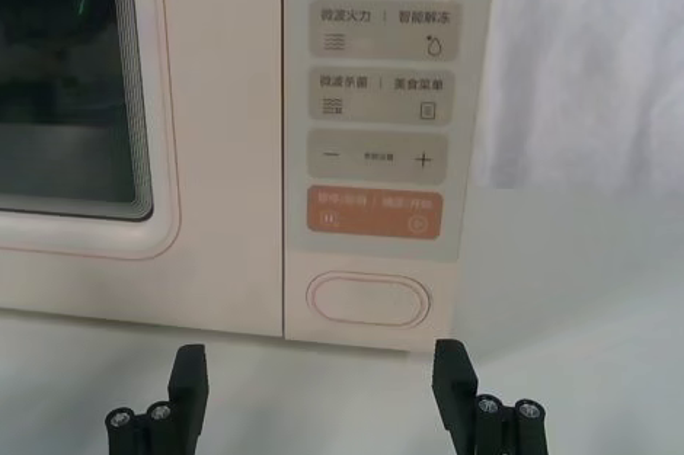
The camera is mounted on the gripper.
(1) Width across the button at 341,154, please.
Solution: 2.2 cm
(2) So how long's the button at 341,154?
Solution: 5.7 cm
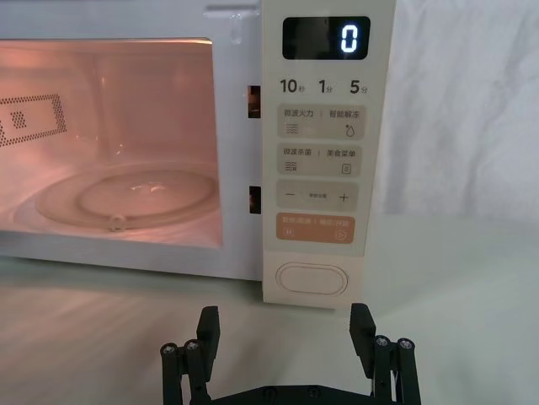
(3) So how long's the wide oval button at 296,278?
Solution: 5.7 cm
